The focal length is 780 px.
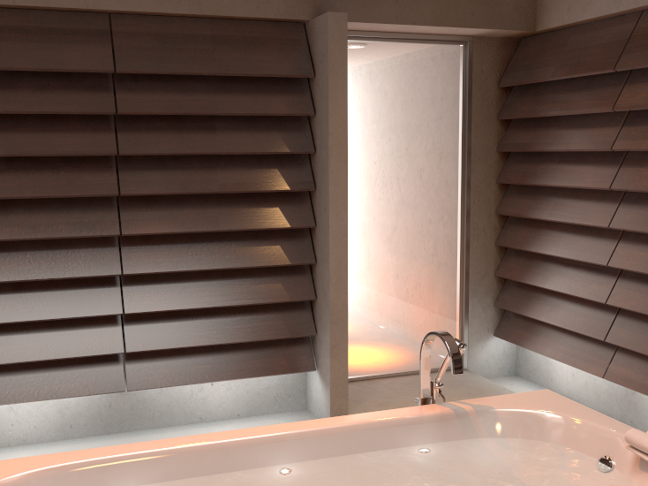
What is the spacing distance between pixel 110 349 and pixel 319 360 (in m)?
1.06

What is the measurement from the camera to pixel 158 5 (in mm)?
3692

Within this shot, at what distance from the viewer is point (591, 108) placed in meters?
3.95

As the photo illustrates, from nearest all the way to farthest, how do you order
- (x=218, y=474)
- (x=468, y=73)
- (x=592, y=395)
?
(x=218, y=474)
(x=592, y=395)
(x=468, y=73)

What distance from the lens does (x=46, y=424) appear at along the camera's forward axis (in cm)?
381

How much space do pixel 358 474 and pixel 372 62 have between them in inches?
108

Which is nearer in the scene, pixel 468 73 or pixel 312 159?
pixel 312 159

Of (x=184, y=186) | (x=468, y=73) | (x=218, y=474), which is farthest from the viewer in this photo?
(x=468, y=73)

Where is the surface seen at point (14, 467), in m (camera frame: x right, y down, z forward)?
(-0.83, 0.60, 2.08)

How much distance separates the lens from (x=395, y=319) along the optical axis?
4654 mm

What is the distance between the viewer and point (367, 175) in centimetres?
449

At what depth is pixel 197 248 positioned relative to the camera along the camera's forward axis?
3.86 meters

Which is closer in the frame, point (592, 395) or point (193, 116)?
point (193, 116)

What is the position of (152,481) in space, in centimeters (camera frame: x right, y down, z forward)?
(-48, 67, 219)

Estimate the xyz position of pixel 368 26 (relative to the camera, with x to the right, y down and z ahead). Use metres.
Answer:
(0.24, -1.16, 4.18)

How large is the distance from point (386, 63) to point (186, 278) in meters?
1.68

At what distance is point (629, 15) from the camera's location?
12.7 ft

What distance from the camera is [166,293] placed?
12.5 feet

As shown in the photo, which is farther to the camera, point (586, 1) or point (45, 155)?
point (586, 1)

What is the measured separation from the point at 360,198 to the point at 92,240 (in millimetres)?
1548

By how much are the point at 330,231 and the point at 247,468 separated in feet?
5.75

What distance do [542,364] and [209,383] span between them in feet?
6.56

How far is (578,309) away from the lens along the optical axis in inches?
165
